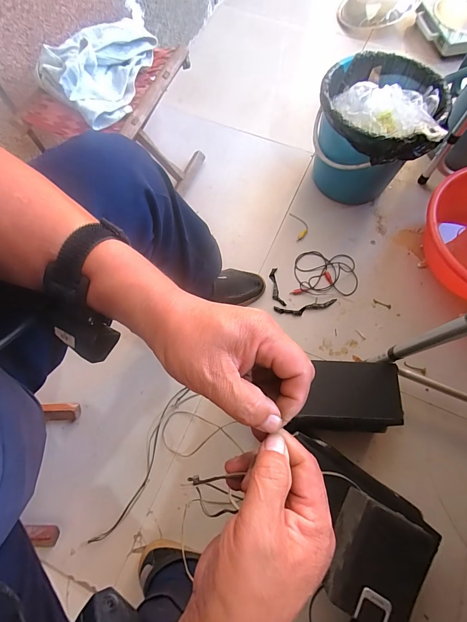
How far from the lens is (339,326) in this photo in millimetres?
754

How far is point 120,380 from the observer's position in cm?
73.2

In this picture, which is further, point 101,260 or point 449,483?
point 449,483

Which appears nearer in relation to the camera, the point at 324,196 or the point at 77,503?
the point at 77,503

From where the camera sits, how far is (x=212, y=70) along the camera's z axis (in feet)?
3.465

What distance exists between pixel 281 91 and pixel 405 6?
531 mm

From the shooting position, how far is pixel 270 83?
131.3cm

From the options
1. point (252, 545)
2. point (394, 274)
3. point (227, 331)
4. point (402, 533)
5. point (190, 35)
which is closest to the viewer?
point (252, 545)

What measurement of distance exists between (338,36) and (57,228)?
1274mm

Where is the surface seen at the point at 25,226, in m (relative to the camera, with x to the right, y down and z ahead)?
(-0.154, -0.063, 0.231)

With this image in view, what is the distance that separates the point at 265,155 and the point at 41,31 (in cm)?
58.6

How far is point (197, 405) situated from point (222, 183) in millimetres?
614

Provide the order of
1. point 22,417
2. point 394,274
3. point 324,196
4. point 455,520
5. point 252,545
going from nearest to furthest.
point 252,545 → point 22,417 → point 455,520 → point 394,274 → point 324,196

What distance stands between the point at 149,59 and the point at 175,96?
0.412 metres

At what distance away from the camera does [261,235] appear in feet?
2.787

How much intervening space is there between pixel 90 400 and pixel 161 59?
75.6 cm

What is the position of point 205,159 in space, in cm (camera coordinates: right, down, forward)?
(-8.4, -44.8, 91.6)

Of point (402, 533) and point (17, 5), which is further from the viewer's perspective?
point (17, 5)

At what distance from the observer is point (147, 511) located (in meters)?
0.630

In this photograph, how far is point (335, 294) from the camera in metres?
0.776

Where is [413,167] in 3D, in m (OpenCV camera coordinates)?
(0.499, -0.398, 0.860)

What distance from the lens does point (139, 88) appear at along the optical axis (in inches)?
24.68

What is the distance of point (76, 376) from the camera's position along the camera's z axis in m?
0.732
